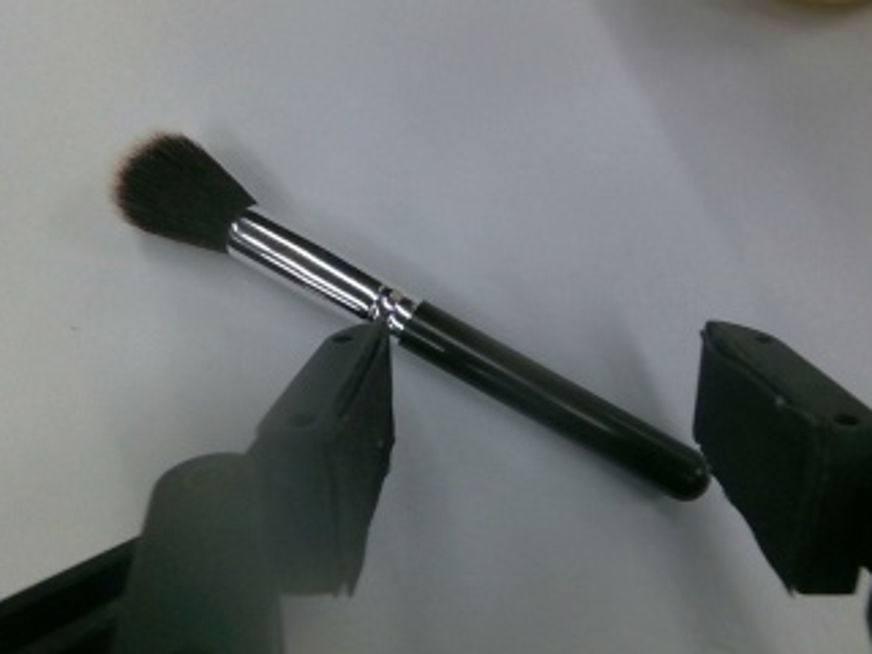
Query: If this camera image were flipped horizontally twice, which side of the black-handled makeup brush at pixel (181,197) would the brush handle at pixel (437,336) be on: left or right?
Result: right
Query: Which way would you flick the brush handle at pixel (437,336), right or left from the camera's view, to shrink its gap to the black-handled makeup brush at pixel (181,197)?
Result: left
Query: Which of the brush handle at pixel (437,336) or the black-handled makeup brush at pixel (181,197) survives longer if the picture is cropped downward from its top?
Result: the brush handle
